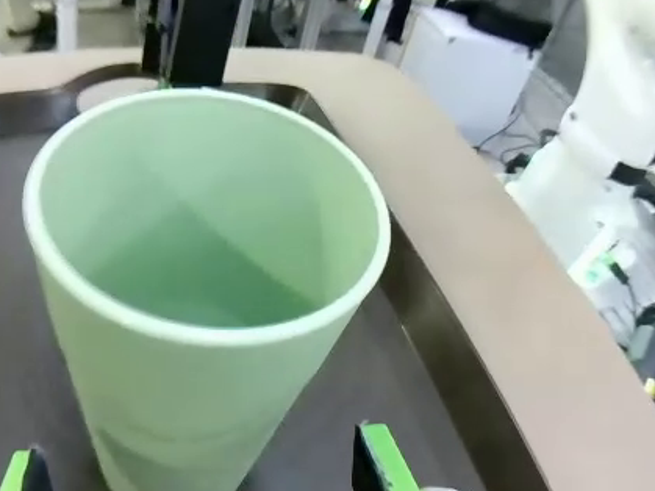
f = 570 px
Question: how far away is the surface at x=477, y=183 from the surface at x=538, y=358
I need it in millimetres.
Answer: ~178 mm

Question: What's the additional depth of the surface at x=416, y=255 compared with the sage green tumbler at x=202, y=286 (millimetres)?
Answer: ~138 mm

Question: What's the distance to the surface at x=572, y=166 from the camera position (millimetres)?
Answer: ~580 mm

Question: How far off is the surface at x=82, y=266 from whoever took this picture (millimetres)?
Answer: ~159 mm

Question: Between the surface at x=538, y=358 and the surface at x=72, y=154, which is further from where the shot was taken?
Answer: the surface at x=538, y=358

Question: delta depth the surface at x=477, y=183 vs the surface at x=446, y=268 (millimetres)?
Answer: ~87 mm

